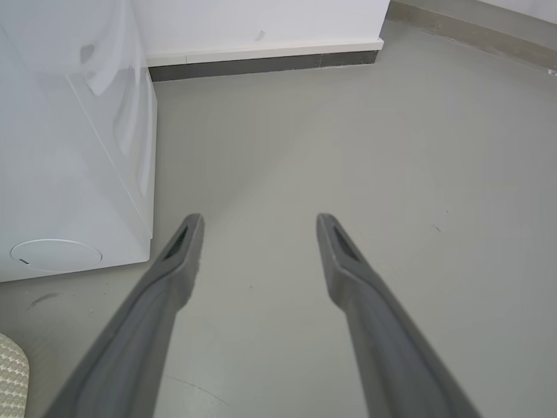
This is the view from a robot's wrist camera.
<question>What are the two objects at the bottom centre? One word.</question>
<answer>Fingers</answer>
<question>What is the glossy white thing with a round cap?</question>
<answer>A white household appliance</answer>
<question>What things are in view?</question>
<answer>A grey floor, a white appliance, a white wall with a dark base strip, a cream textured object and two grey gripper fingers.</answer>
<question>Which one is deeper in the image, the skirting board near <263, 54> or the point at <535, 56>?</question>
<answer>The point at <535, 56>.</answer>
